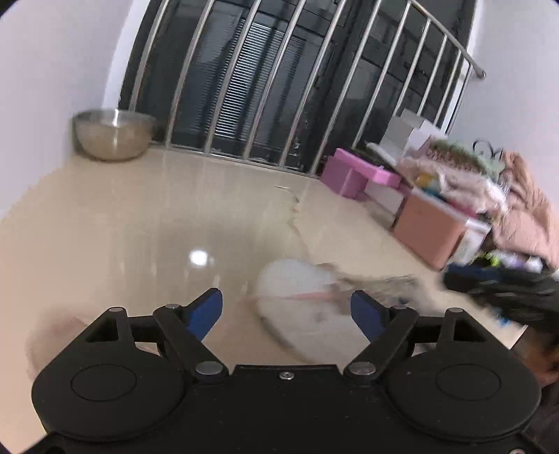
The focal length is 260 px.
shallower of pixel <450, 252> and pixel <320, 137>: Pixel <450, 252>.
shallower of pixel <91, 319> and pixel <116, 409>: Pixel <116, 409>.
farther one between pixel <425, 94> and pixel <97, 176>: Pixel <425, 94>.
